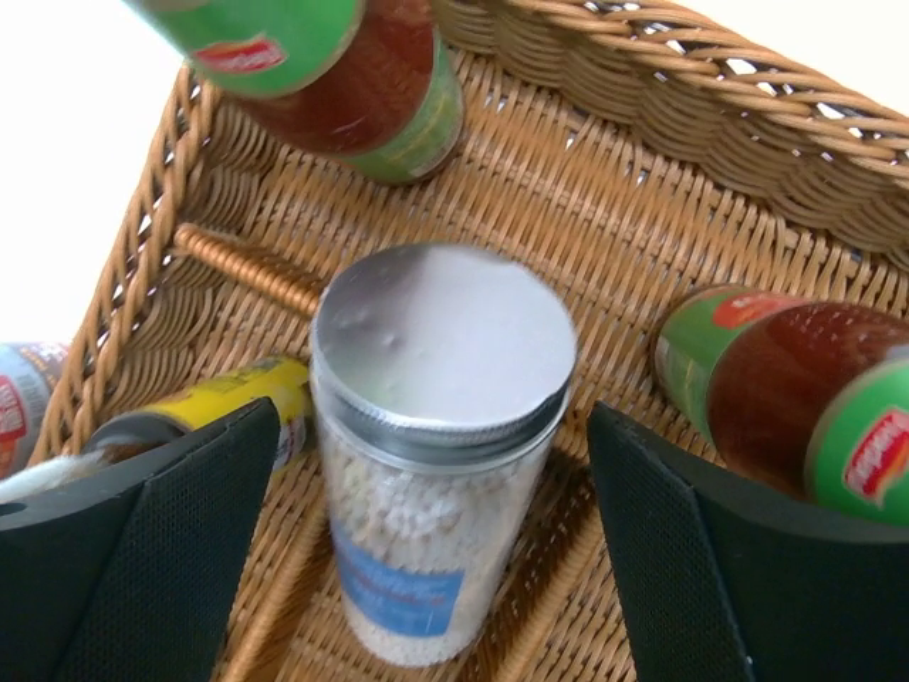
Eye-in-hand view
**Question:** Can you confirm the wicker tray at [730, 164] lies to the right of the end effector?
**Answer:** Yes.

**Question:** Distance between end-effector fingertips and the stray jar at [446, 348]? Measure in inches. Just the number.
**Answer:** 1.5

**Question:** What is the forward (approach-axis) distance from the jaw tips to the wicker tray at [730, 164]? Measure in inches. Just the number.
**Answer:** 3.8

